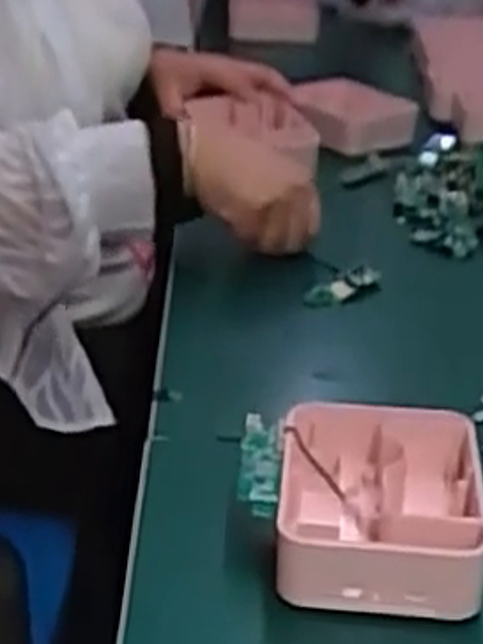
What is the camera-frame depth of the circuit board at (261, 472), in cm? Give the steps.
Opposite edges: (260, 414), (254, 516)
True size parallel to the image plane: about 5.4 cm
Size in the image = sqrt((260 - 254)^2 + (516 - 414)^2) = 102 px
Focal length: about 1180 px
Depth = focal length * true size / size in the image = 1180 * 5.4 / 102 = 62.5 cm
